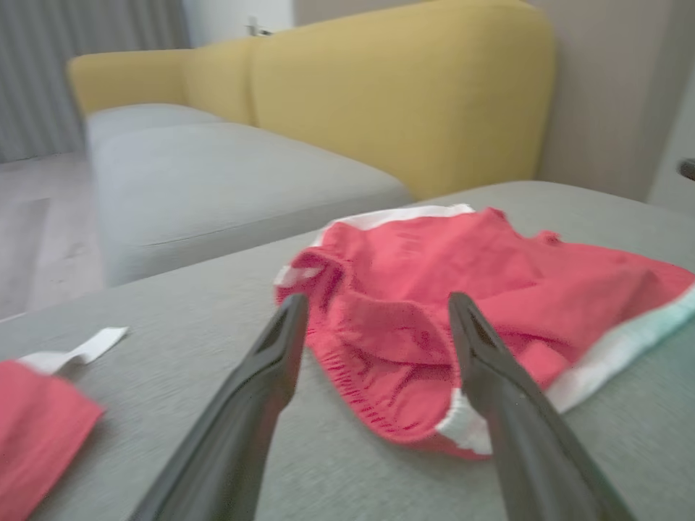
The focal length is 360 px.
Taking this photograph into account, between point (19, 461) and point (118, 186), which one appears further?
point (118, 186)

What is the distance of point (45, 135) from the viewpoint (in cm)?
280.2

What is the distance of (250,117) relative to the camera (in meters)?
1.578

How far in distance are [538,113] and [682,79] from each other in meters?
0.330

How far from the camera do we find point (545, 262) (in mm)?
270

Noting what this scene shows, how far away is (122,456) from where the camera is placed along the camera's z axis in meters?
0.175

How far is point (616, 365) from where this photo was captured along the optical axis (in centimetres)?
20.3

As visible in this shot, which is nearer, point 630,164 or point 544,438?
point 544,438

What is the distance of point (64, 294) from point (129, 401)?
1.080m

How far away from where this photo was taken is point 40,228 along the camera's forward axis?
59.25 inches

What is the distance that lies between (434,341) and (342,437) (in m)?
0.070

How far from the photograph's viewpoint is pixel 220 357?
0.231m

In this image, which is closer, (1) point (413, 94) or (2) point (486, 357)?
(2) point (486, 357)

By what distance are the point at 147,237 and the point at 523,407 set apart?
0.581 meters

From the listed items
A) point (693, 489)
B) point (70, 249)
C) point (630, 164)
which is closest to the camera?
point (693, 489)

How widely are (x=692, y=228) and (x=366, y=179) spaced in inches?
20.92

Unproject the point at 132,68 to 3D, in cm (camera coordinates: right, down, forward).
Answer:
(-134.5, -121.0, 232.7)

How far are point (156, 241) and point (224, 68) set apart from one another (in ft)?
4.686

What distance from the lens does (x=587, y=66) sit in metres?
0.717

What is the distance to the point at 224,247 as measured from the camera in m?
0.569

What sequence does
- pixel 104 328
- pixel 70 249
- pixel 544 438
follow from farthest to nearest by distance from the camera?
1. pixel 70 249
2. pixel 104 328
3. pixel 544 438

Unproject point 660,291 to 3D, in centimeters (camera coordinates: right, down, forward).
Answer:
(25.2, 2.4, 25.9)

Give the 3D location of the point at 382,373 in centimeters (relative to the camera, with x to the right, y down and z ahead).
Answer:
(2.1, 6.5, 20.1)
